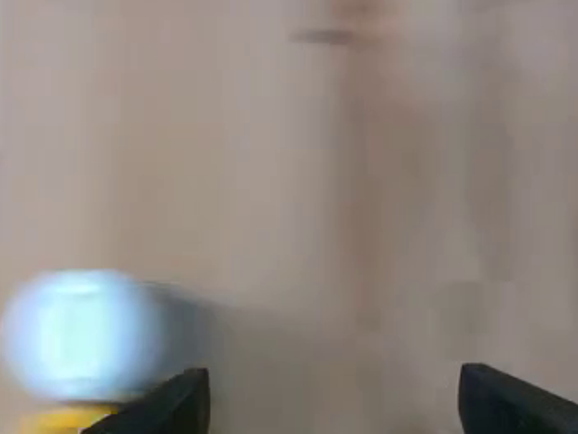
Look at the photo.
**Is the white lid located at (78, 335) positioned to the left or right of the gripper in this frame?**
Left.

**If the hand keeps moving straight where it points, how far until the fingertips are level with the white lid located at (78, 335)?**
Approx. 15.8 cm.

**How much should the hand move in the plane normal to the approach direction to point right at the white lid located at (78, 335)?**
Left by 11.6 cm and down by 6.1 cm.

